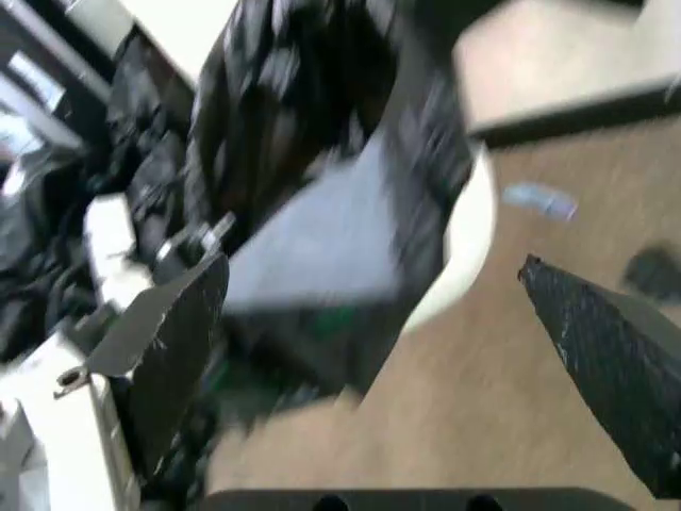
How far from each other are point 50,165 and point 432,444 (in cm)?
89.0

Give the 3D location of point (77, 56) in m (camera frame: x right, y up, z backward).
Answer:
(-0.724, 0.419, -0.951)

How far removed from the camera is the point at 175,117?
0.704 m

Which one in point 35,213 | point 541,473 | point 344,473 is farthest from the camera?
point 35,213

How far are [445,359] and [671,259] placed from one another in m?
0.305

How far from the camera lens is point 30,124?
884 mm

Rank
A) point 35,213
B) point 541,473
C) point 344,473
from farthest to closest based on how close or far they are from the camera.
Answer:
1. point 35,213
2. point 344,473
3. point 541,473

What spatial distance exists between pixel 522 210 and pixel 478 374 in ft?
0.718

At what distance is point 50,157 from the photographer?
76.6 centimetres

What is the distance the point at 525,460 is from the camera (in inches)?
17.33

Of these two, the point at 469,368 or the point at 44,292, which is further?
the point at 44,292

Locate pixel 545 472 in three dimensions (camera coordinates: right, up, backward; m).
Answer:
(0.261, -0.201, -0.424)

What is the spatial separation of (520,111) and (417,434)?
1.401ft

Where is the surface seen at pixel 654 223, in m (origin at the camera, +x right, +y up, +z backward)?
(0.430, 0.034, -0.458)

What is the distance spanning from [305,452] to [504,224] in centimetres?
46.1

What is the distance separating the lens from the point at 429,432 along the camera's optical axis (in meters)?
0.517

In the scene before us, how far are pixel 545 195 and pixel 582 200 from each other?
0.170 ft

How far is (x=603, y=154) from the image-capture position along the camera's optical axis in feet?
1.716

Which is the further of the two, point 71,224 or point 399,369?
point 71,224

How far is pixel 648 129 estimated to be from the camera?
1.638 feet

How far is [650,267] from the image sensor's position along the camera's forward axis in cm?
44.4

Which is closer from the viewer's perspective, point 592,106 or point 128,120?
point 592,106

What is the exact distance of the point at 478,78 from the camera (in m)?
0.546
